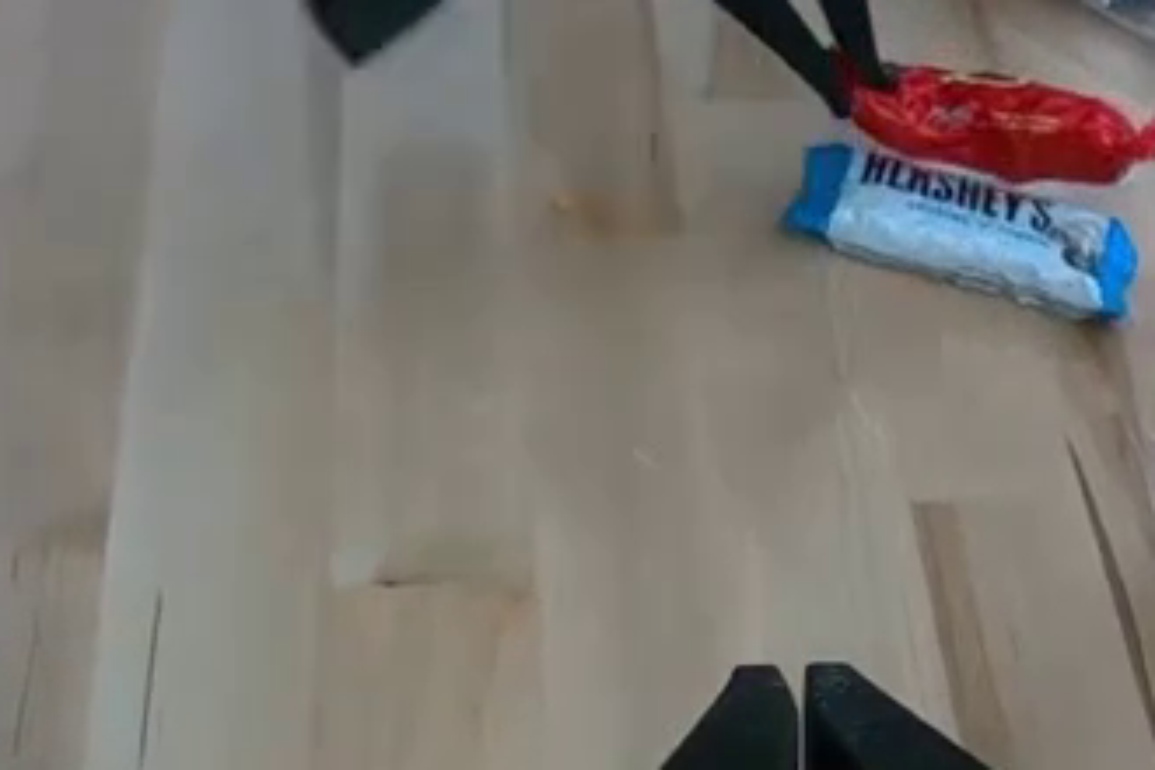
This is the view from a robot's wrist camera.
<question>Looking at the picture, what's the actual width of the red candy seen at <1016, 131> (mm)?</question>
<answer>To fit around the red candy seen at <1016, 131>, the fingers should spread 23 millimetres.</answer>
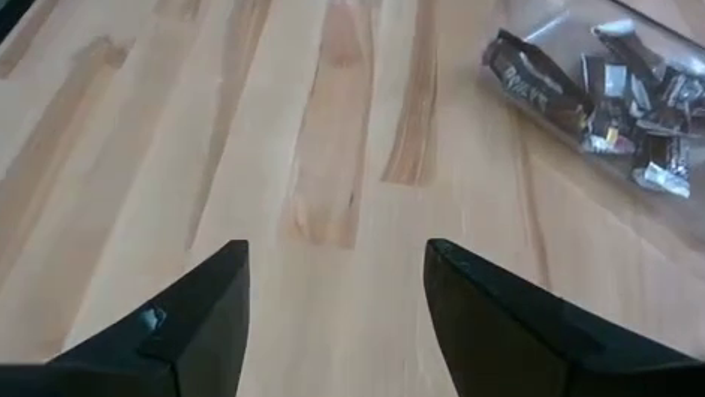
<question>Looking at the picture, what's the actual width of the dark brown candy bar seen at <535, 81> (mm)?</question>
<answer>To fit around the dark brown candy bar seen at <535, 81>, the fingers should spread 29 millimetres.</answer>
